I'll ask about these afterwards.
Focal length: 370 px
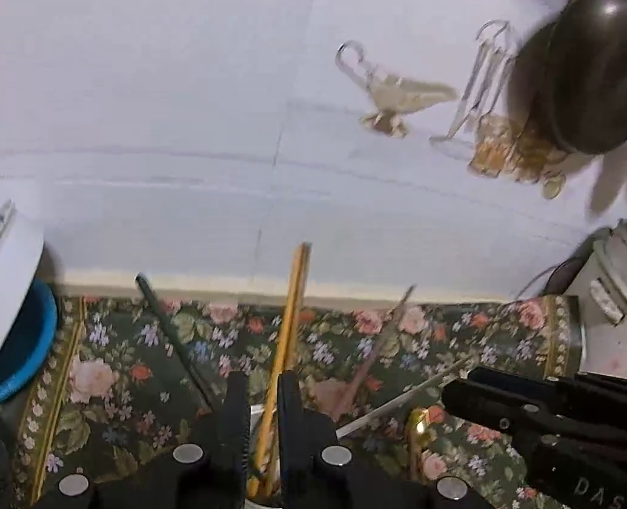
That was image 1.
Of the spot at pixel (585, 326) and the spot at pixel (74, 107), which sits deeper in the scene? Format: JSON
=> {"estimate": "spot at pixel (585, 326)"}
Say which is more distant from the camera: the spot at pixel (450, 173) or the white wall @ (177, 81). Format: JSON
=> {"estimate": "spot at pixel (450, 173)"}
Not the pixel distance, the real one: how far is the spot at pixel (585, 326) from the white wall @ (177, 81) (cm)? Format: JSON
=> {"estimate_cm": 61.4}
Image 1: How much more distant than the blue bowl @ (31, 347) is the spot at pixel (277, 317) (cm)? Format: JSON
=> {"estimate_cm": 17.3}
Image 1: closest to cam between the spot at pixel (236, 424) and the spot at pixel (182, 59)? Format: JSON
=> {"estimate": "spot at pixel (236, 424)"}
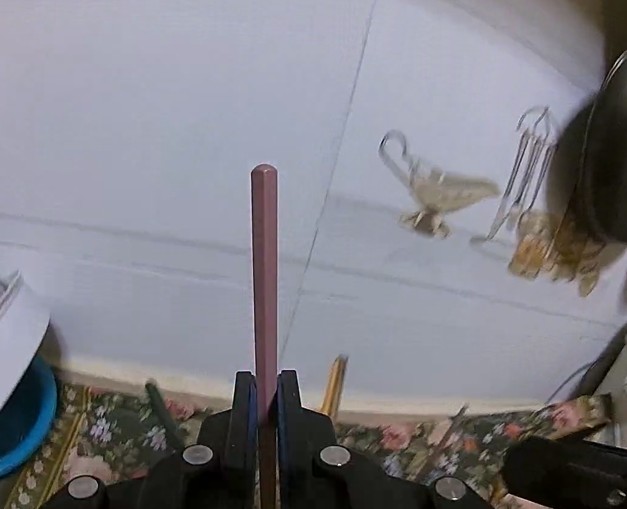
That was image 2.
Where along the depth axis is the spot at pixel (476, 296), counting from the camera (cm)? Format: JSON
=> {"estimate_cm": 37.7}
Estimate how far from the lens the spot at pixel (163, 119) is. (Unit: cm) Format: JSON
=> {"estimate_cm": 26.1}
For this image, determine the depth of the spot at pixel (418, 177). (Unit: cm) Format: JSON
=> {"estimate_cm": 31.4}
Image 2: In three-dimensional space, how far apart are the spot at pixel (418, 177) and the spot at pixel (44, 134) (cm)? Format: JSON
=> {"estimate_cm": 32.4}
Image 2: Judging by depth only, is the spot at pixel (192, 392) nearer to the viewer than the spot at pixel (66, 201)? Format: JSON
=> {"estimate": false}
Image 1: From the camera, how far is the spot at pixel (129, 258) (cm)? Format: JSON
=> {"estimate_cm": 38.1}
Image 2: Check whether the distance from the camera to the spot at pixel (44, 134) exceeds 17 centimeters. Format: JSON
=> {"estimate": true}
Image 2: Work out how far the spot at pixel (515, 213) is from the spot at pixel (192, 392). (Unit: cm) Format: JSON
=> {"estimate_cm": 38.6}
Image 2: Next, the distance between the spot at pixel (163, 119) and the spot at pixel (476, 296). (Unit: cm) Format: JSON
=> {"estimate_cm": 34.9}
